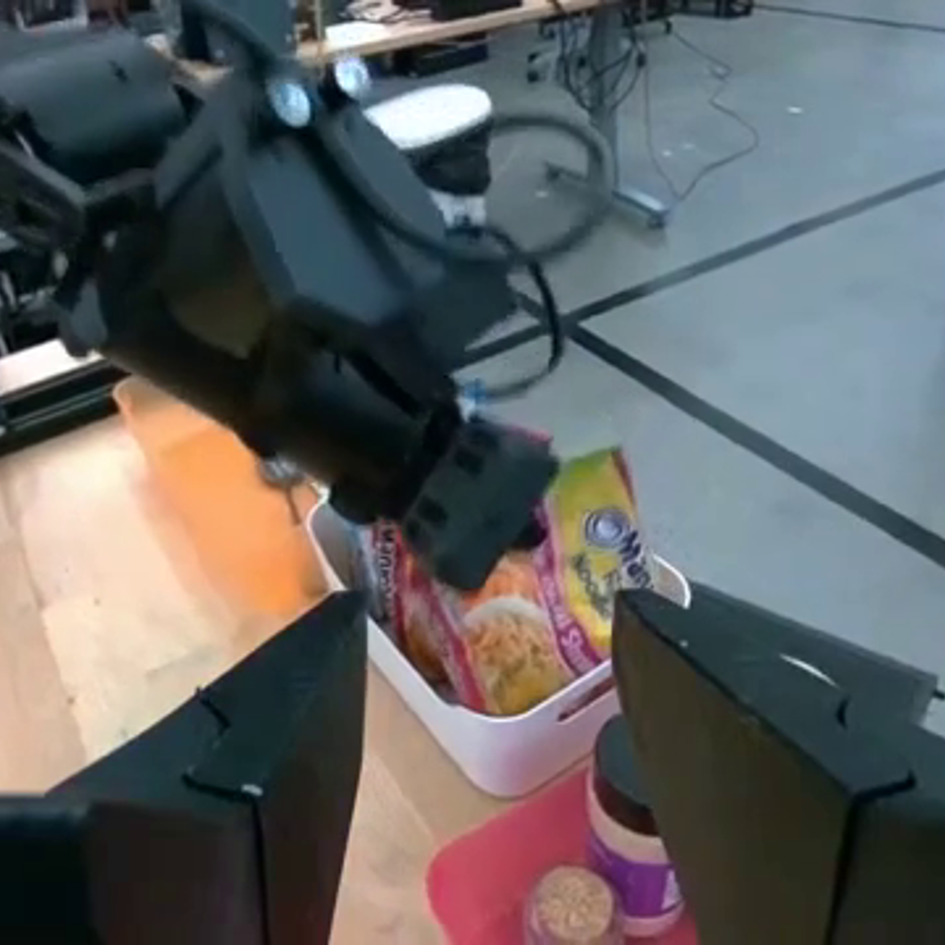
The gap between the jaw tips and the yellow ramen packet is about 31.9 centimetres.
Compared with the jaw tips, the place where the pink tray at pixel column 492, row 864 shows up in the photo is lower.
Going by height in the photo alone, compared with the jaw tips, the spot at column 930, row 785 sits lower.
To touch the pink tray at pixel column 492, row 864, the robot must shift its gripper 2.6 centimetres to the right, 22.8 centimetres down and 18.7 centimetres forward.
